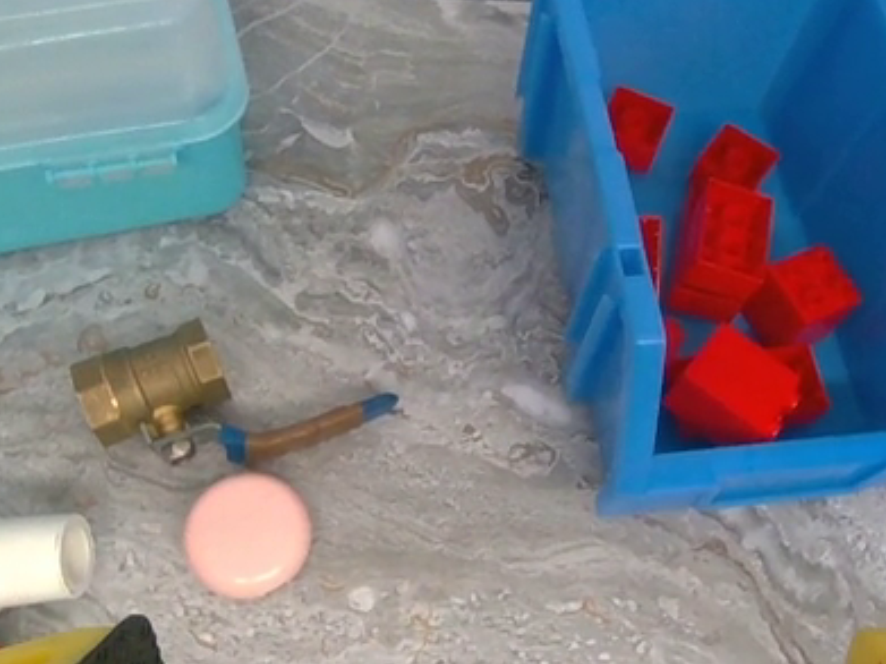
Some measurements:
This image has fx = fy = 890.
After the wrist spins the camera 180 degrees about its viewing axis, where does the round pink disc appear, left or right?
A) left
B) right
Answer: B)
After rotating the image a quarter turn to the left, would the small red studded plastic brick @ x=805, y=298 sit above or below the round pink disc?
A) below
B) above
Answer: B)
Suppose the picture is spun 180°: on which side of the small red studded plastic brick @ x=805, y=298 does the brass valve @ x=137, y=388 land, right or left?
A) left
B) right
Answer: B)
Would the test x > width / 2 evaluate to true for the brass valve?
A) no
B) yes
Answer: A)
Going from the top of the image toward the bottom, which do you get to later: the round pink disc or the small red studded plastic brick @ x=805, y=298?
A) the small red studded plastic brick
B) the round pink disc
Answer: B)
